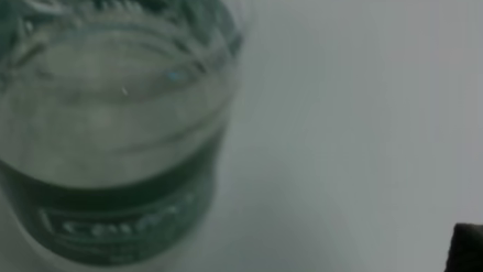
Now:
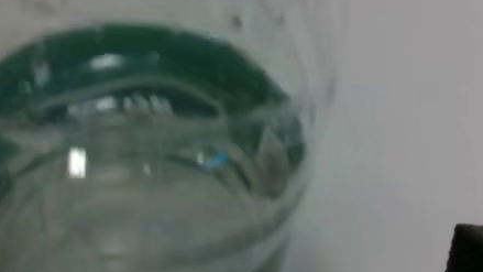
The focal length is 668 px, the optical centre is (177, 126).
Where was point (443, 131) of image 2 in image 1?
[362, 36]
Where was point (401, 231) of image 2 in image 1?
[315, 121]
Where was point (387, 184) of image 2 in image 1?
[309, 82]
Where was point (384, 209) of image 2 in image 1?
[304, 104]
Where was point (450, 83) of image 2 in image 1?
out of view
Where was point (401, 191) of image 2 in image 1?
[319, 88]
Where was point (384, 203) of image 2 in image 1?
[305, 98]
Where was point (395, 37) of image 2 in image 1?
out of view
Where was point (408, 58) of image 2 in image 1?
out of view
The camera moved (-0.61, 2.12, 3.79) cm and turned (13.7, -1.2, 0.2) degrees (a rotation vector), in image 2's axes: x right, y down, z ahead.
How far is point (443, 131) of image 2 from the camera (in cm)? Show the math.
Match in image 1: (362, 36)
Lens distortion: small
With the camera's turn undone = (362, 36) rotated by (-13.7, 1.2, -0.2) degrees = (376, 196)
Disparity in x = 376 − 443 = -67 px
Pixels from centre = 376 − 177 = 199 px
Depth = (focal length × move right − pixels from centre × move ahead) ÷ disparity = (668 × (-0.61) − 199 × 3.79) ÷ (-67) = (-407.48 − 754.21) ÷ (-67) = -1161.69 ÷ (-67) = 17.3 cm
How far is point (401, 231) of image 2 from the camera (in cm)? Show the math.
Match in image 1: (315, 121)
Lens distortion: small
With the camera's turn undone = (315, 121) rotated by (-13.7, 1.2, -0.2) degrees = (334, 283)
Disparity in x = 334 − 401 = -67 px
Pixels from centre = 334 − 177 = 157 px
Depth = (focal length × move right − pixels from centre × move ahead) ÷ disparity = (668 × (-0.61) − 157 × 3.79) ÷ (-67) = (-407.48 − 595.03) ÷ (-67) = -1002.51 ÷ (-67) = 15.0 cm
